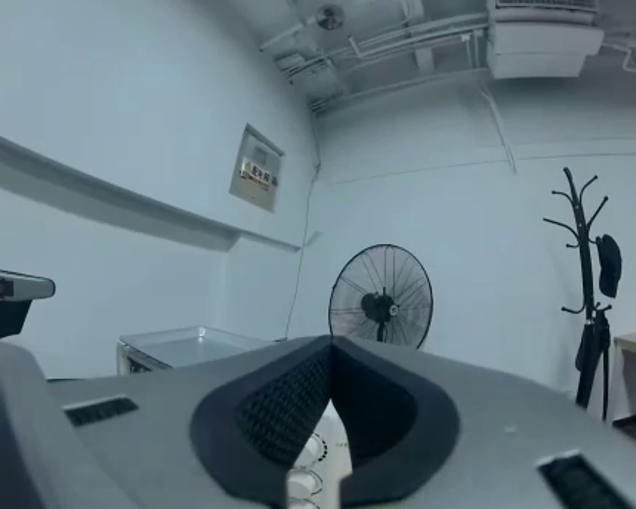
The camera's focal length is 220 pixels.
A string stretched from point (305, 267) to point (377, 207) would measure 3 feet.
Point (150, 194) has a depth from the camera of 3 feet.
Point (508, 151) lies at roughly 4 feet from the camera.
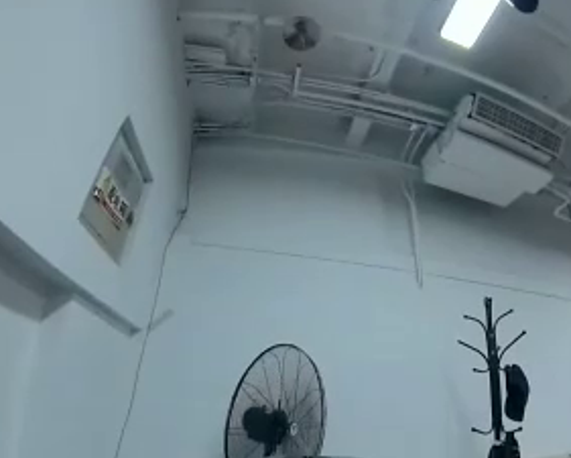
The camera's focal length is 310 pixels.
A string stretched from point (297, 330) to point (45, 112) would measure 5 feet.
Point (269, 296) has a depth from the camera of 6 feet.
Point (257, 304) lies at roughly 6 feet from the camera.
